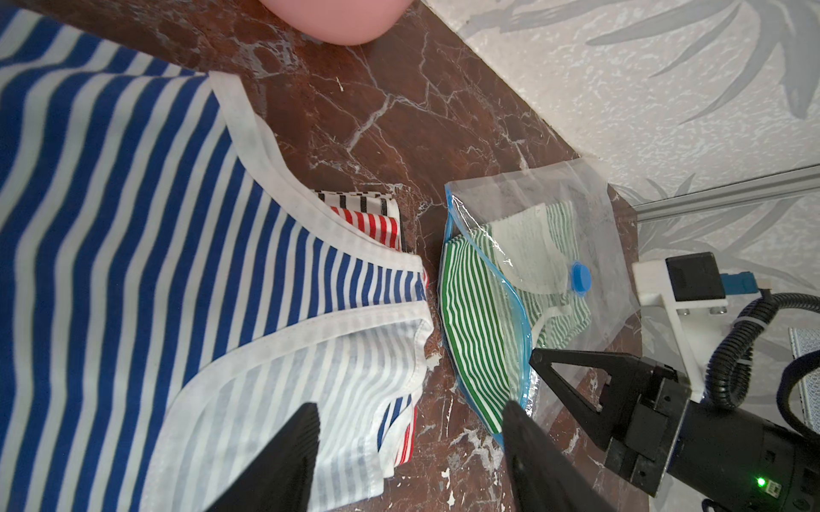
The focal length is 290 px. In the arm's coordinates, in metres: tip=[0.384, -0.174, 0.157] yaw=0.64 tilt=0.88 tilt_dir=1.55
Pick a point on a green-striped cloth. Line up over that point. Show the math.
Green-striped cloth: at (476, 315)
Spot straight below the gripper: (326, 377)
Offset right in the image ≈ 0.188 m
Offset up in the image ≈ 0.028 m
Image right, in the arm's axes = (cos(yaw), sin(yaw)) = (cos(0.64), sin(0.64)) = (0.802, 0.597)
Image up, in the arm's axes = (-sin(yaw), cos(yaw)) = (-0.597, 0.802)
Move = offset right × image right + offset up × image up = 0.188 × (0.802, 0.597) + 0.028 × (-0.597, 0.802) = (0.134, 0.135) m
Goal = tip + move = (0.384, -0.174) + (0.134, 0.135) = (0.518, -0.039) m
Distance to move = √(0.134² + 0.135²) = 0.190 m
Lined up before moving (within 0.02 m)? 0.190 ≥ 0.02, so no
